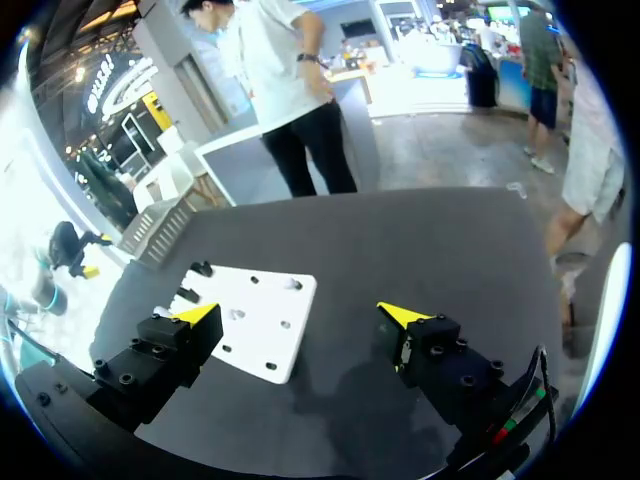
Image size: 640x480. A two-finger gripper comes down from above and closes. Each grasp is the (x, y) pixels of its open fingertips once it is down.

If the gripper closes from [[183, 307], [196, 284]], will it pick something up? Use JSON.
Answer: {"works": true}

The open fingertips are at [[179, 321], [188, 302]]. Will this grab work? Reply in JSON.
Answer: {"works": false, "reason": "misses"}

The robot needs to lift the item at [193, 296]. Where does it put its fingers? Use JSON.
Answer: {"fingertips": [[186, 305], [195, 287]]}

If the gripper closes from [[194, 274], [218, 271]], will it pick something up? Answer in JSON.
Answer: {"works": true}

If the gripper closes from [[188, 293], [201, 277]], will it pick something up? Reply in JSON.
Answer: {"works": false, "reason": "finger_hits_object"}

